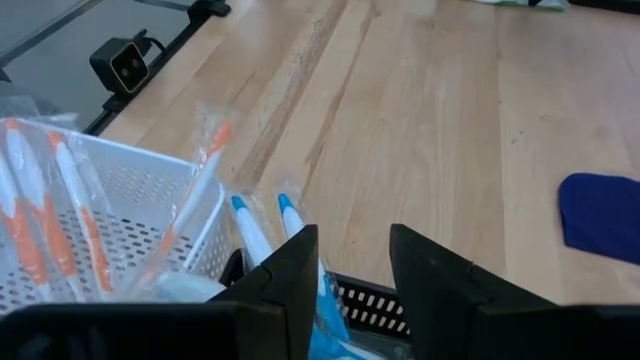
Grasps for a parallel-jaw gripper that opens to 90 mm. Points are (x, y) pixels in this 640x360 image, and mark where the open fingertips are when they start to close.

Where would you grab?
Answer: [[273, 231], [309, 225]]

